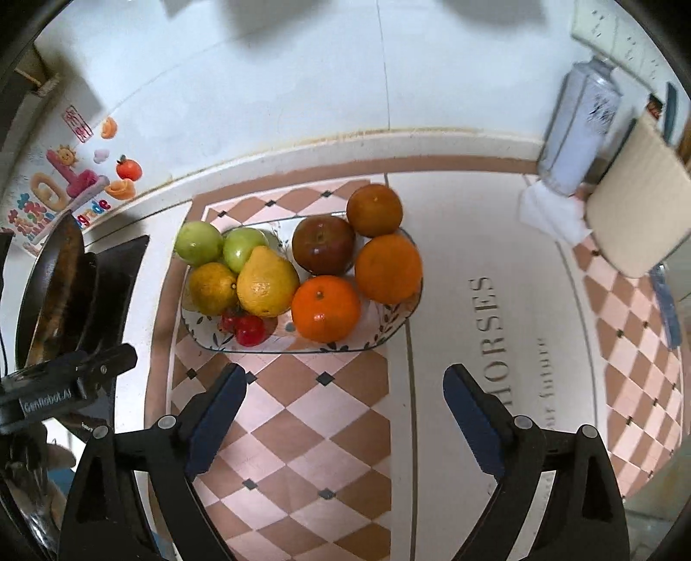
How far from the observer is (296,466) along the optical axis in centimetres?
22.0

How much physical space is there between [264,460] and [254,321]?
145 mm

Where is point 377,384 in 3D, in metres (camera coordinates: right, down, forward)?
(0.032, 0.086, 0.243)

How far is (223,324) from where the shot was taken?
261mm

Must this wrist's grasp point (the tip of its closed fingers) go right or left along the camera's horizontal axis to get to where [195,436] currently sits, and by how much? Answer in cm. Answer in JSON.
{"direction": "left", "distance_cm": 4.5}

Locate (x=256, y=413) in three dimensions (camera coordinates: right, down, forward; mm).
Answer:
(-90, 124, 247)

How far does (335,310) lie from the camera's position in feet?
0.729

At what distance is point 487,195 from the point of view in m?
0.311

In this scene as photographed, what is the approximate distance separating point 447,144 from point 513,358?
0.307 m

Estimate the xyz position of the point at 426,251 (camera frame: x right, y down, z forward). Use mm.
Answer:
(93, -48, 291)

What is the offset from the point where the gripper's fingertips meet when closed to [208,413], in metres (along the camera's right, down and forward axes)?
(-0.045, 0.003, -0.056)

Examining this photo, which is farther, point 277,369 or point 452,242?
point 452,242

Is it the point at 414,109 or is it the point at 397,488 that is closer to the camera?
the point at 397,488

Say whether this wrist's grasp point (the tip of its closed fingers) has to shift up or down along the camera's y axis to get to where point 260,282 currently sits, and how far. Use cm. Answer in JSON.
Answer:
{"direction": "up", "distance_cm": 4.7}

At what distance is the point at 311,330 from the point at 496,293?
7.83 inches

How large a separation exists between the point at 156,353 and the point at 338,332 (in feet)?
0.866

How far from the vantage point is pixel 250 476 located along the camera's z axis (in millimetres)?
219

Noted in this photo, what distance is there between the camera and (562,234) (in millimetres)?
263

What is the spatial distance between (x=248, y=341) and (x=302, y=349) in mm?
54

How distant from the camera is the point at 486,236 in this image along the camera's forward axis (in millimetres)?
287

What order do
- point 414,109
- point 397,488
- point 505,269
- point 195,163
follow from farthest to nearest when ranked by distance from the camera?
point 195,163
point 414,109
point 505,269
point 397,488

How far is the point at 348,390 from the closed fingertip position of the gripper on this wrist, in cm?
12.9

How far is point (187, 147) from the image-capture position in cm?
31.9

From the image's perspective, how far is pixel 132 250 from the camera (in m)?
0.383

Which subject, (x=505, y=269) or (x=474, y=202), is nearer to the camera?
(x=505, y=269)

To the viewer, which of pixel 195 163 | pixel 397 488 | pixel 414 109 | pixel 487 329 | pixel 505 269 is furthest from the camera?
pixel 195 163

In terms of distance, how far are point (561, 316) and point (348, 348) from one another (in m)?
0.248
